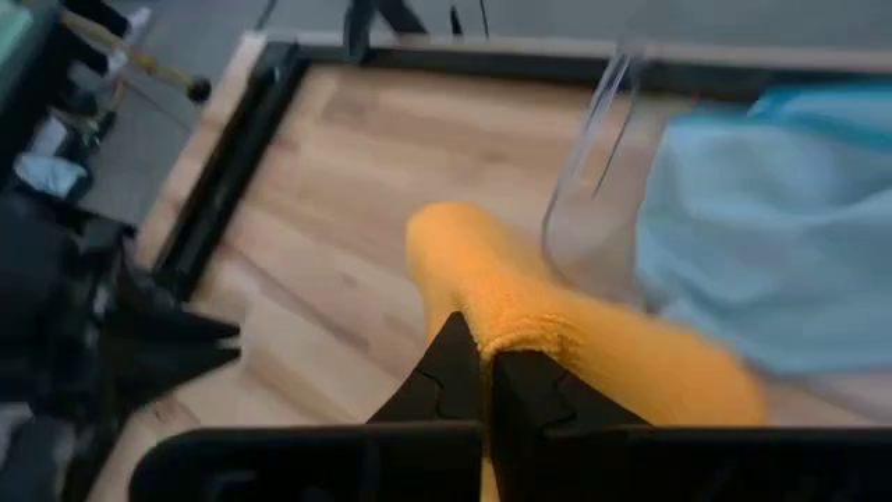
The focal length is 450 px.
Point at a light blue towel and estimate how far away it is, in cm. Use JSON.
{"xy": [760, 239], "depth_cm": 22.5}
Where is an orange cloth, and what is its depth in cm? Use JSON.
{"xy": [559, 335], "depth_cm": 9.2}
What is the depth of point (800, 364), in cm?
21.7
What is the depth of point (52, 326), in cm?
23.6
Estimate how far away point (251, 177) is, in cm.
52.2
